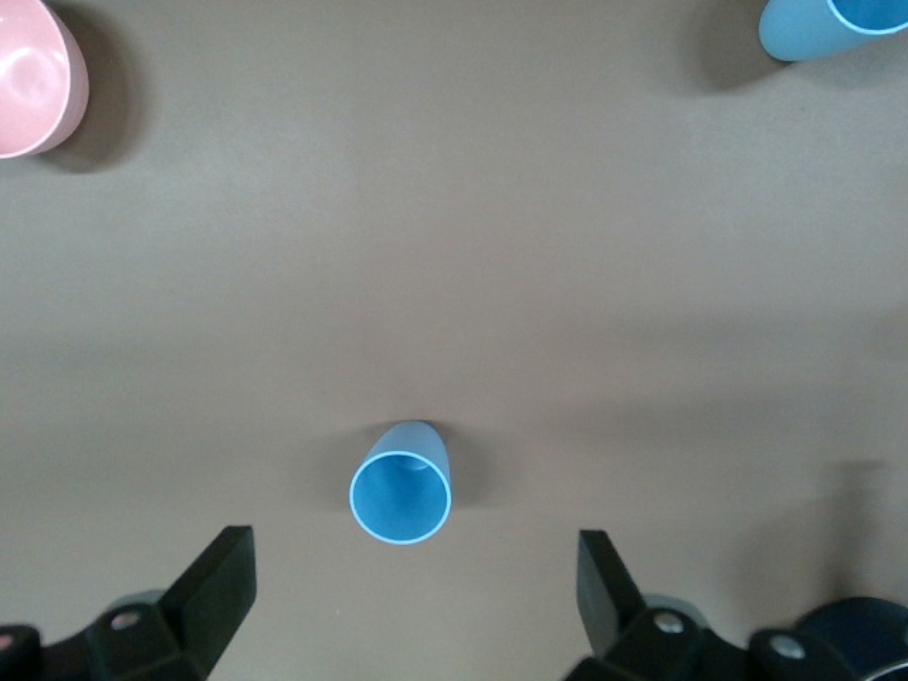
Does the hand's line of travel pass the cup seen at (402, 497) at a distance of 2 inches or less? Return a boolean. false
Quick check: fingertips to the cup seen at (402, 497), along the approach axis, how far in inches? 12.2 inches
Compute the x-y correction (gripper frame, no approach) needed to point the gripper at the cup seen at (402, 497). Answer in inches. left: 1.4 inches; down: 4.5 inches
